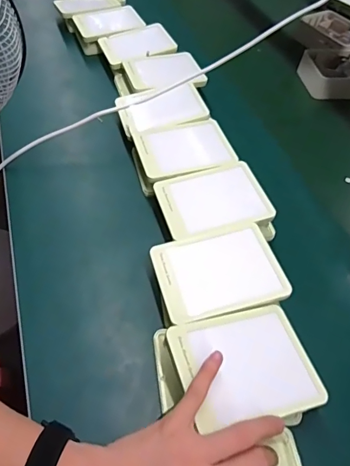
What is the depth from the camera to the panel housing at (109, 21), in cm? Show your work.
Edges: (75, 32), (142, 19)
True size parallel to the image plane: about 14.2 cm
Size in pixels = sqrt((142 - 75)^2 + (32 - 19)^2) = 68 px
Focal length: about 400 px
Distance = focal length * true size / size in pixels = 400 * 14.2 / 68 = 83.5 cm
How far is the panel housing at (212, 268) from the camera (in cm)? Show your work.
Edges: (158, 287), (276, 259)
True size parallel to the image plane: about 13.8 cm
Size in pixels = sqrt((276 - 158)^2 + (287 - 259)^2) = 121 px
Distance = focal length * true size / size in pixels = 400 * 13.8 / 121 = 45.6 cm
